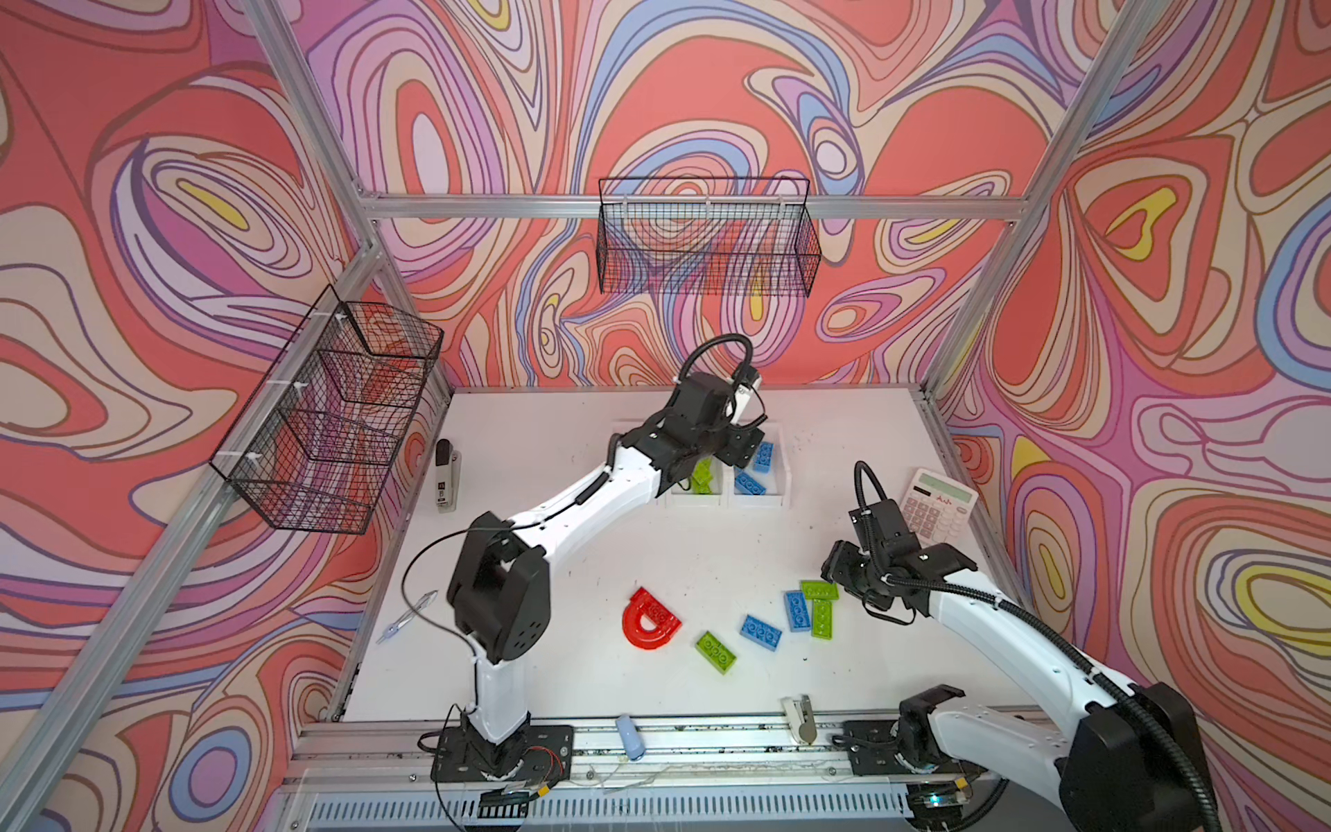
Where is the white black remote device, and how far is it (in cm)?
(448, 461), 104.3 cm
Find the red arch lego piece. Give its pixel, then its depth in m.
(647, 625), 0.864 m
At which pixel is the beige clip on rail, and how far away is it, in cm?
(802, 726), 75.2 cm
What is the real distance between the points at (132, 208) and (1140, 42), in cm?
130.5
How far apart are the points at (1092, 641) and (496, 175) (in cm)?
126.8
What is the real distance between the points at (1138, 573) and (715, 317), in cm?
83.9
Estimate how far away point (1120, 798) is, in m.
0.392
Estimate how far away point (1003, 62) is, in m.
0.791
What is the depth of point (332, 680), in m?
0.844
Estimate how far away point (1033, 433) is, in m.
0.937
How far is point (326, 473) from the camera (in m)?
0.757
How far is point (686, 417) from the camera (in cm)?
65.2
